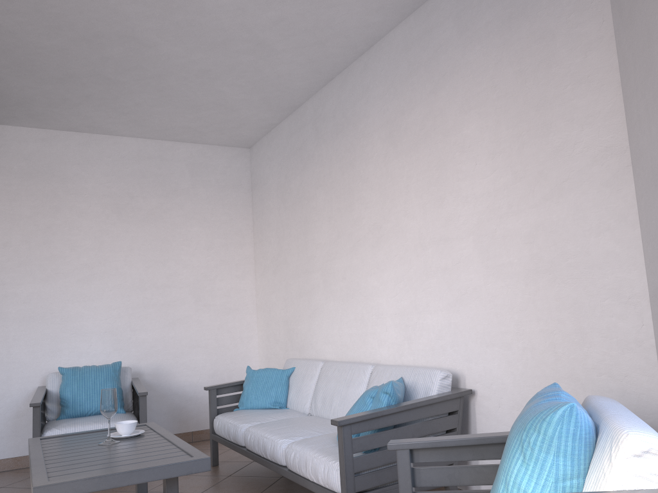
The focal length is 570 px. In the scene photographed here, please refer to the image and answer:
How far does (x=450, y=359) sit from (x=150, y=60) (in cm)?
280

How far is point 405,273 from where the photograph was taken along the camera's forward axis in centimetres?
356

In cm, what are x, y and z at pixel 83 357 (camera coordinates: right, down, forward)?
(-214, 97, 498)

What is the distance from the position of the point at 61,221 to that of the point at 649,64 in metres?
4.69

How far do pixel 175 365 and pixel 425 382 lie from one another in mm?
3054

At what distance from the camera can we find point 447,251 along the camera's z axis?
321cm

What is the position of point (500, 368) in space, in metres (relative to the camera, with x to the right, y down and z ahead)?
(0.86, 0.61, 2.85)

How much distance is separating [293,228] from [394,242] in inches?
61.2

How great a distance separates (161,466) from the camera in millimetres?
2452

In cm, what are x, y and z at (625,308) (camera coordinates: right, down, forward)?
(118, 25, 226)

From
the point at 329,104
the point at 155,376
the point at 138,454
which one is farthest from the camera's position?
the point at 155,376

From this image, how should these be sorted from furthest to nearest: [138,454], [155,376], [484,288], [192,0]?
[155,376] → [192,0] → [484,288] → [138,454]

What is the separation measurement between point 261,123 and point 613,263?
3.68m

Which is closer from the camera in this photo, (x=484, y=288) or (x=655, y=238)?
(x=655, y=238)

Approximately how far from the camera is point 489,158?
9.61ft

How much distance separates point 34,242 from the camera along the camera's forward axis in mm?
4931

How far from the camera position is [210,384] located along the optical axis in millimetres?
5470

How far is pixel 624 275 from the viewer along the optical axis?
227cm

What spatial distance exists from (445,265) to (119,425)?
204 centimetres

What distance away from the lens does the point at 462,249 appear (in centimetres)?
310

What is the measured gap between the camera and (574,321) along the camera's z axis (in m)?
2.47

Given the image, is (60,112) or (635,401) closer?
(635,401)

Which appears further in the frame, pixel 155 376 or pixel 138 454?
pixel 155 376
